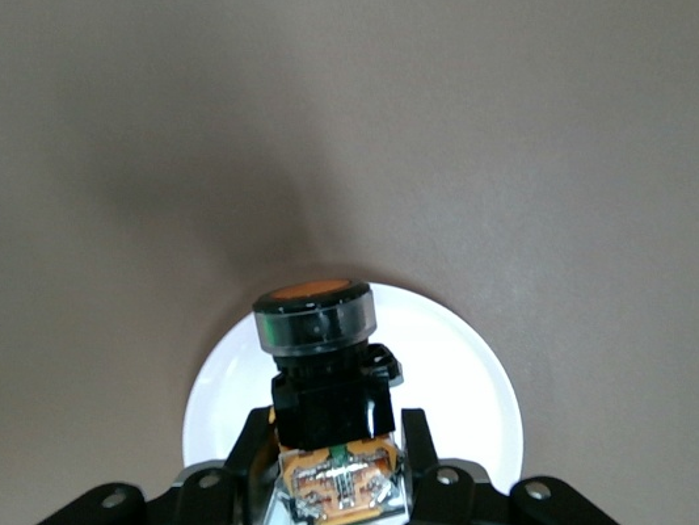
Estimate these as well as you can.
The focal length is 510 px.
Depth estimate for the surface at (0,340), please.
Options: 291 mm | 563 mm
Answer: 291 mm
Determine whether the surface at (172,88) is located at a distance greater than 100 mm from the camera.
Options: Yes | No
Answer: Yes
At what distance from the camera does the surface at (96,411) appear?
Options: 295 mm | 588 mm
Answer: 295 mm
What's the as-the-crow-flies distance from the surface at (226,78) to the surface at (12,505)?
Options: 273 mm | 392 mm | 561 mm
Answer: 273 mm
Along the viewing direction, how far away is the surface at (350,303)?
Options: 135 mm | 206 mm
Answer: 135 mm
